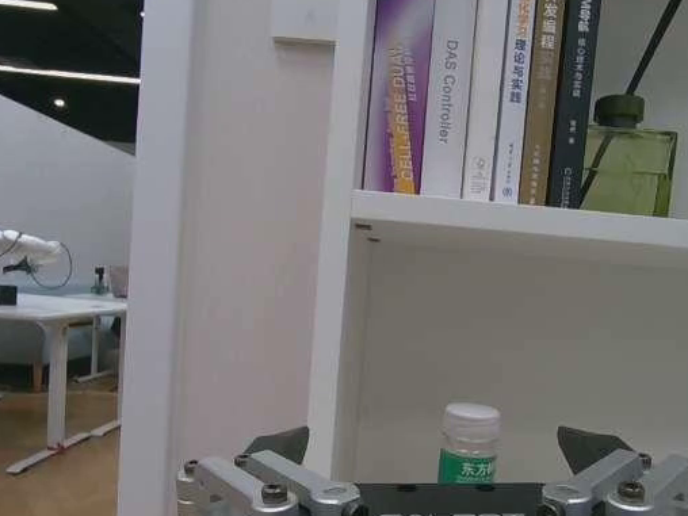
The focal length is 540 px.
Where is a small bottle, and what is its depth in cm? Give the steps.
Location: (473, 425)
Opposite edges: (443, 442), (496, 447)
Apparent size = sqrt((496 - 443)^2 + (447 - 442)^2) = 53 px
Physical size ≈ 3.6 cm
Distance from the camera = focal length * physical size / apparent size = 540 * 3.6 / 53 = 36.7 cm
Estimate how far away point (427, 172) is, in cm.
39.5
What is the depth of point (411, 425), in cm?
58.8
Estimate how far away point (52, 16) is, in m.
5.267
